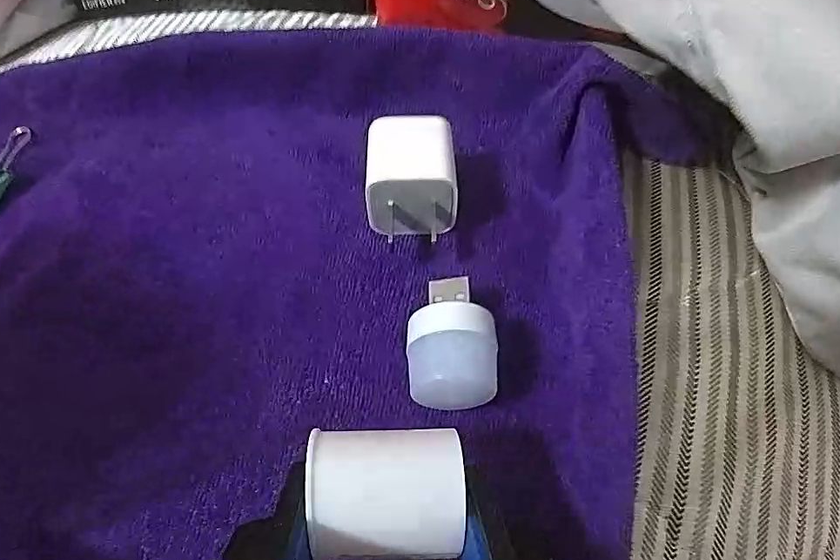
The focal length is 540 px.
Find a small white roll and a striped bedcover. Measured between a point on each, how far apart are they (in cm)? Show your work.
Small white roll: at (384, 495), depth ≈ 10.0 cm
Striped bedcover: at (819, 495), depth ≈ 12.6 cm
Difference across the image ≈ 14.1 cm
Depth difference = 12.6 - 10.0 = 2.6 cm
Distance = sqrt(difference across the image^2 + depth difference^2) = sqrt(14.1^2 + 2.6^2) = 14.3 cm
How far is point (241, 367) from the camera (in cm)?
15.3
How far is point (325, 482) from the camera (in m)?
0.102
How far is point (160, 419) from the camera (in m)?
0.147
